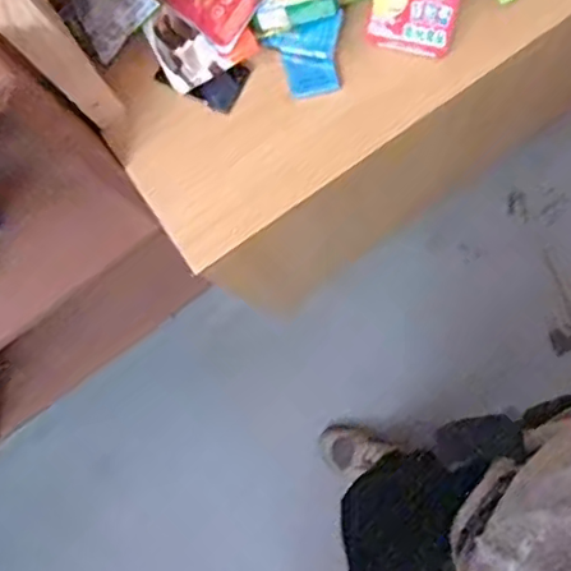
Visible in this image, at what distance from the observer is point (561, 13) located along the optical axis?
0.76 metres

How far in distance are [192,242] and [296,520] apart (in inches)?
44.44

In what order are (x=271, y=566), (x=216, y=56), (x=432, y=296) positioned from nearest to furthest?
(x=216, y=56)
(x=432, y=296)
(x=271, y=566)

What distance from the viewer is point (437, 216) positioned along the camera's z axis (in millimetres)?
1536

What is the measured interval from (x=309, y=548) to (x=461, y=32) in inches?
52.70

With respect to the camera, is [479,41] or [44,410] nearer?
[479,41]

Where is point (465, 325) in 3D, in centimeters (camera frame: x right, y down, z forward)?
(40.3, 8.7, 157.5)

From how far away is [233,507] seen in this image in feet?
5.58

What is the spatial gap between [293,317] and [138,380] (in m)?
0.38

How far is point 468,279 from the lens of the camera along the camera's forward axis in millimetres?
1551

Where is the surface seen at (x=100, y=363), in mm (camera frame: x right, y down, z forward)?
(-405, 168, 1633)

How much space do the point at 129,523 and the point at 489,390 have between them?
0.85 meters

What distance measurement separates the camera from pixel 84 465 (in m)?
1.63

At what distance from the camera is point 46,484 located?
161.0cm

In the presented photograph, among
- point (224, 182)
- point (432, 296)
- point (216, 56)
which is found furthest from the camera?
point (432, 296)

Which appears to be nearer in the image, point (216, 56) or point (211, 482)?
point (216, 56)

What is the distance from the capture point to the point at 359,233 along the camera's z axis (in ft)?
5.26

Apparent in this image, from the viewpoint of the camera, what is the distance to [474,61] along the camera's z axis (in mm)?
807

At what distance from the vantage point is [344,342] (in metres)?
1.65

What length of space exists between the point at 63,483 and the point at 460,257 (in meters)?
0.99

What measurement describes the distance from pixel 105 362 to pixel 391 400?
64.6 cm

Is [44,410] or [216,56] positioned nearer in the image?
[216,56]

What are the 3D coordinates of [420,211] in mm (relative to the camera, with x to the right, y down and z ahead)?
(300, -164, 1549)
